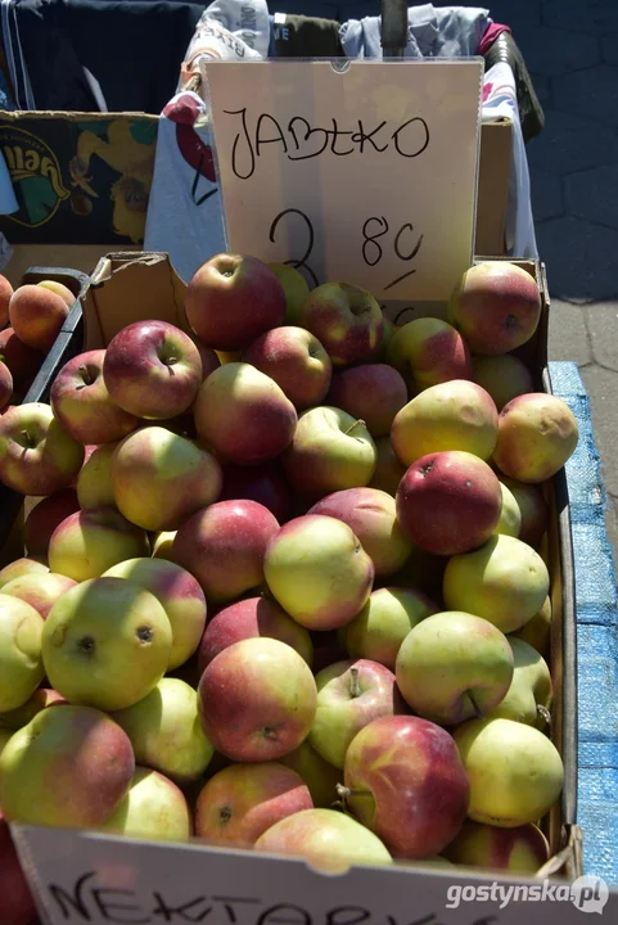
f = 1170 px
In terms of distance to the camera, between the price tag at 351,167 and the green apple at 105,644 the larger belongs to the price tag.
Relative to the camera, the apple at 406,785 sits at a depth of 0.63 m.
The photo places pixel 499,339 at a depth of 0.89 m.
Of pixel 492,298 and pixel 371,702, the camera is farther from pixel 492,298.
From the viewpoint of this photo, pixel 199,500 is 0.78 m away.
